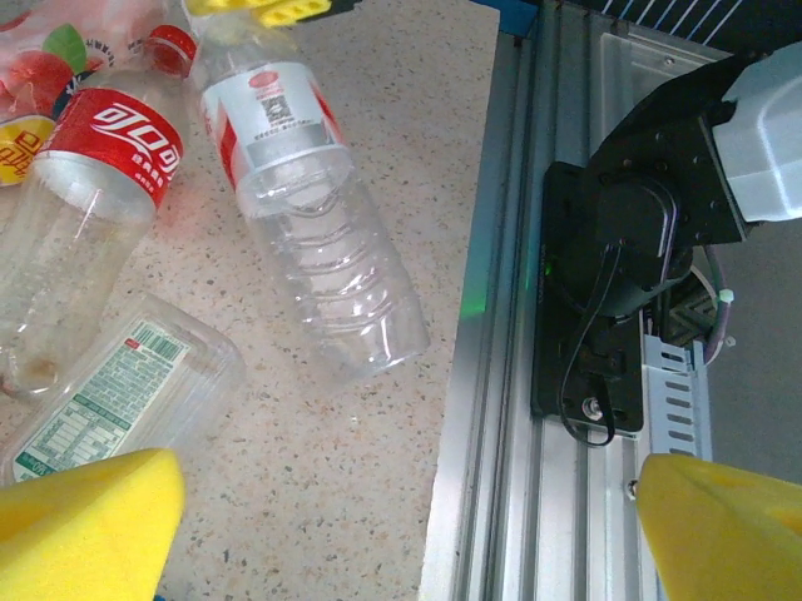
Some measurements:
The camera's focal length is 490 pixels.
Query: Panning which way, right or left, would be a mistake if you want the barcode sticker near column 88, row 431 centred in the shot?
Result: Right
Query: Was the camera aimed too far right to have the bottle near column 104, row 168 centred?
Result: Yes
Query: In the camera's view, would moving the gripper a little to the right bring it sideways nearer to the barcode sticker near column 88, row 431?
Result: No
